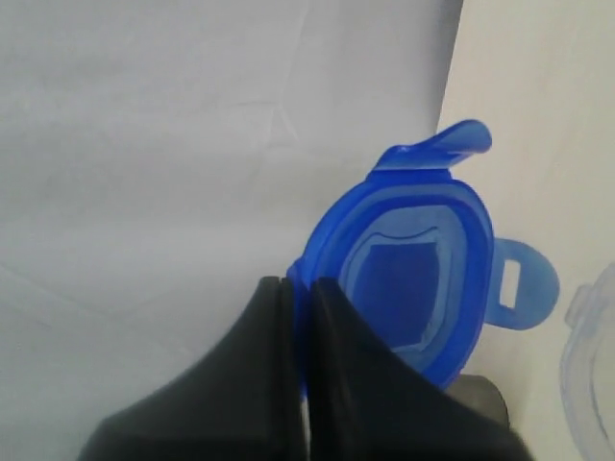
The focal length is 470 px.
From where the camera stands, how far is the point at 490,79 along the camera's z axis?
0.45 m

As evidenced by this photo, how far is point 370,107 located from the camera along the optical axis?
50.7 centimetres

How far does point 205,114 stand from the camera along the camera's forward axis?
464 mm

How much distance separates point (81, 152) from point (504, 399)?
1.418 ft

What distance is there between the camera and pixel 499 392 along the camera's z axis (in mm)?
398

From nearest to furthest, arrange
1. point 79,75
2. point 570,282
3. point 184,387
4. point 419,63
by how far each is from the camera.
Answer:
point 184,387
point 570,282
point 79,75
point 419,63

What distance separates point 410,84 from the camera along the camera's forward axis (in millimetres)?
516

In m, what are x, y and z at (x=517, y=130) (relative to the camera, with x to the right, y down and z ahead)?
(0.185, -0.069, 0.416)

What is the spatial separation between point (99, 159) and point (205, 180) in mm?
98

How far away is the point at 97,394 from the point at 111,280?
0.12 meters

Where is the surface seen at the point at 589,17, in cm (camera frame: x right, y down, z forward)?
(21.1, -14.2, 35.4)

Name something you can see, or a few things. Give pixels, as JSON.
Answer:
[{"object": "blue lid", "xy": [413, 274]}]

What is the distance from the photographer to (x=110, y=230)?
0.46m

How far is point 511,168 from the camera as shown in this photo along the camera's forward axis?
0.42 meters

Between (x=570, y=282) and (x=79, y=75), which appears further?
(x=79, y=75)

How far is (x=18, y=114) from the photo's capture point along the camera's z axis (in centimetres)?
42.5

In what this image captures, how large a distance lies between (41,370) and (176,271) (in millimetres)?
154

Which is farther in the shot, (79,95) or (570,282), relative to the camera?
(79,95)
